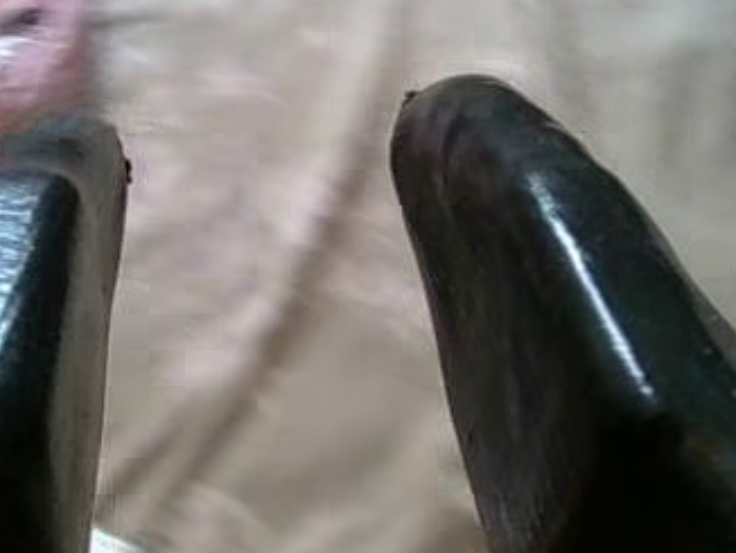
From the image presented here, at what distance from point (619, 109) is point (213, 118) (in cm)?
22.7

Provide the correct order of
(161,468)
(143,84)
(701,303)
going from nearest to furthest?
1. (701,303)
2. (161,468)
3. (143,84)

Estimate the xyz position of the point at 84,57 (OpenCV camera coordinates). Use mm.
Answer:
(-156, -120, 481)

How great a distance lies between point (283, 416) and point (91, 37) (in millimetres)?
256

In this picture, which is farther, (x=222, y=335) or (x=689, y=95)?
(x=689, y=95)

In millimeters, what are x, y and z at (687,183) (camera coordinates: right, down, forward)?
(167, -49, 500)

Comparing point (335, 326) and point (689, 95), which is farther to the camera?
point (689, 95)

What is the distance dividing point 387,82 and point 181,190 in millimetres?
137

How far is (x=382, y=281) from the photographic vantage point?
45.1cm

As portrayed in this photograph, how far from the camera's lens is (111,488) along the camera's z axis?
0.380 metres

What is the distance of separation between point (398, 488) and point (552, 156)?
0.338m

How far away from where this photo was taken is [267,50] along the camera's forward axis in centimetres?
52.5

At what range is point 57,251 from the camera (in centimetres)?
6.3

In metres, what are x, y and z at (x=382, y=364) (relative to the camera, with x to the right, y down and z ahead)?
(0.006, 0.041, 0.428)

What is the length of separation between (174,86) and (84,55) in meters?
0.053

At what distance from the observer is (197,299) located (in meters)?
0.432

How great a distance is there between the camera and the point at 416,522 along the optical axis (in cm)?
39.1

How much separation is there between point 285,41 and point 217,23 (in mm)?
44

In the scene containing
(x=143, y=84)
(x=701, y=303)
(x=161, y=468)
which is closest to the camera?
(x=701, y=303)

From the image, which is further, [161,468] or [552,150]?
[161,468]

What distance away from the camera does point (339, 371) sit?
423 millimetres

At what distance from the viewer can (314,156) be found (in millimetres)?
486

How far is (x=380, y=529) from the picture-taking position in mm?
387
